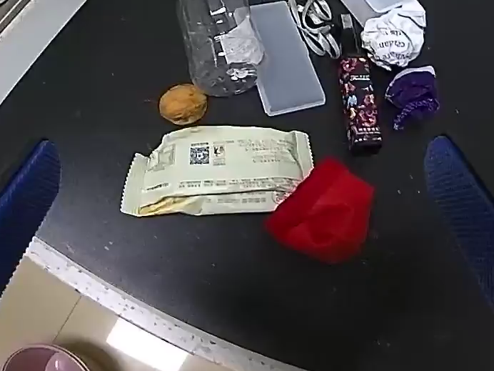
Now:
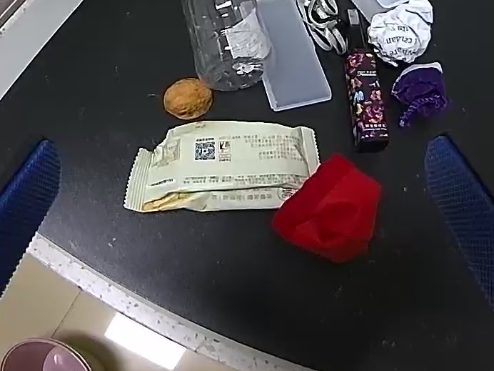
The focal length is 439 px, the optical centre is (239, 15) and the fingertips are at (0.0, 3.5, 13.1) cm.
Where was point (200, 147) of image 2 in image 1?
[195, 152]
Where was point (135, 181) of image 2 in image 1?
[131, 185]
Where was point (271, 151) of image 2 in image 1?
[265, 155]
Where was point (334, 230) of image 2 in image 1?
[327, 232]
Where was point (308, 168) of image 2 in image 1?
[302, 171]
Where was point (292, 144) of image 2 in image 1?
[286, 148]
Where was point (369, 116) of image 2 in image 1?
[362, 120]
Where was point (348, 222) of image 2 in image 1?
[341, 224]
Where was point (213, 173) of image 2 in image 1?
[207, 177]
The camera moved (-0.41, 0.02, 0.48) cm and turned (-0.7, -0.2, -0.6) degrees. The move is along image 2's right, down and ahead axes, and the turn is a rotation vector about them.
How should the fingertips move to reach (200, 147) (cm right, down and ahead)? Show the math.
Match in image 1: (195, 152)
Lens distortion: small
With the camera's turn undone = (195, 152) rotated by (0.7, 0.2, 0.6) degrees = (195, 146)
Shift in x = 195 - 200 = -5 px, too small to triangulate
Estimated depth ≈ 28.5 cm
Right of the camera ≈ -2.6 cm
Down from the camera ≈ 8.9 cm
Offset = (right, down, depth) - fingertips = (-2.6, 8.9, 28.5) - (0.0, 3.5, 13.1) = (-2.6, 5.4, 15.4) cm
Between the fingers? no
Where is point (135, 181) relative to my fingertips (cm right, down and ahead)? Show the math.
Match in image 1: (131, 185)
Lens distortion: too large to triangulate
Estimated depth ≈ 27.7 cm
Right of the camera ≈ -7.1 cm
Down from the camera ≈ 11.3 cm
Offset = (right, down, depth) - fingertips = (-7.1, 11.3, 27.7) - (0.0, 3.5, 13.1) = (-7.1, 7.8, 14.6) cm
Between the fingers? no
